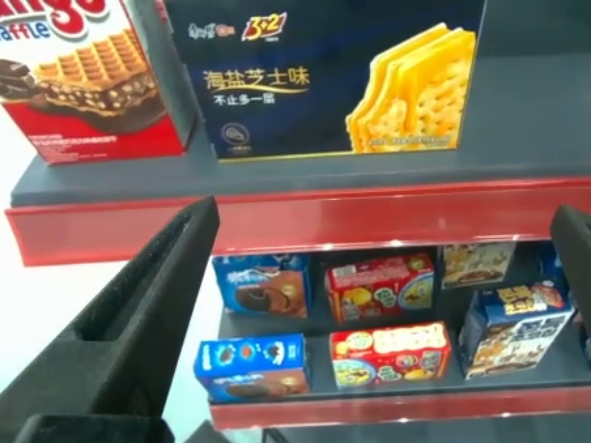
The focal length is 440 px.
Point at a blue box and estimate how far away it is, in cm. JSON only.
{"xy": [323, 76], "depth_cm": 23.9}
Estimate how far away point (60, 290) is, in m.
1.373
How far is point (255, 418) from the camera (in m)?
0.623
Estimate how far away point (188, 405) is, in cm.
111.8
